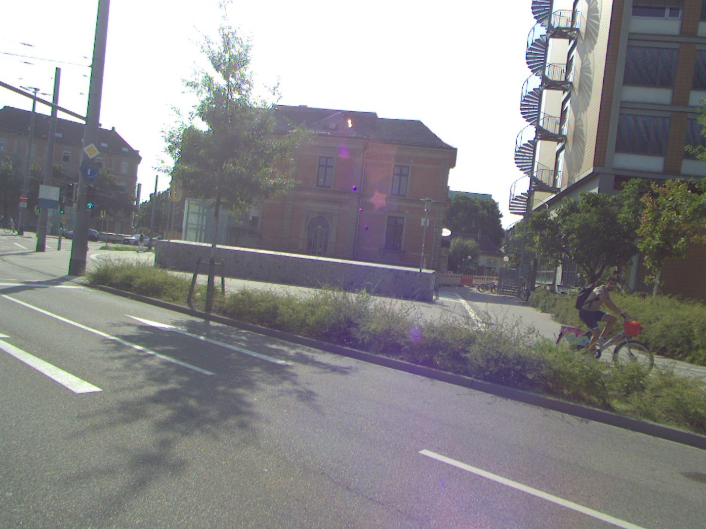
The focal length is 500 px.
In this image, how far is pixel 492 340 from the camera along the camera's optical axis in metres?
7.92

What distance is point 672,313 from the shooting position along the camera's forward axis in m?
12.5

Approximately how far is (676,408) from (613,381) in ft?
2.49

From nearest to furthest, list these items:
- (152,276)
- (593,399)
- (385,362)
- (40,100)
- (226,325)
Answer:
(593,399), (385,362), (226,325), (152,276), (40,100)

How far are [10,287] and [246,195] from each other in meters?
6.74

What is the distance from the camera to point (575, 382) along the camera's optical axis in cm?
677

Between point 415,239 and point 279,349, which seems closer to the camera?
point 279,349

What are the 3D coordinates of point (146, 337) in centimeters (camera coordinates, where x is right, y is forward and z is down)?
(-336, 828, 115)

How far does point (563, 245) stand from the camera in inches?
1034

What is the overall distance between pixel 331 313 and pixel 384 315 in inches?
43.3

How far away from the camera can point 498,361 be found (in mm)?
7389

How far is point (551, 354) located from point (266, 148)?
8.40 metres

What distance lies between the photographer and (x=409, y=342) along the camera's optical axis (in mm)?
8548

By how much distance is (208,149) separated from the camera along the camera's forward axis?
40.1ft

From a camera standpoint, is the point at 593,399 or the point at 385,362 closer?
the point at 593,399

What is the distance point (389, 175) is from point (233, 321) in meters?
31.8

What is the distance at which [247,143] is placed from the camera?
13024 millimetres

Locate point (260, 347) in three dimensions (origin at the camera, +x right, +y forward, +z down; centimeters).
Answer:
(-159, 866, 137)

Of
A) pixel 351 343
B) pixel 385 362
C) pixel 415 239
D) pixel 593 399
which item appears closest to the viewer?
pixel 593 399

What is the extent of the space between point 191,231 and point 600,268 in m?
26.2

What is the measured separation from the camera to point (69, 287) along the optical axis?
14.9 m

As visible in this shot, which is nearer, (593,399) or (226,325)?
(593,399)

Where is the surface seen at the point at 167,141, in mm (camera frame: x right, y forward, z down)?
(-4531, 12519, -2901)
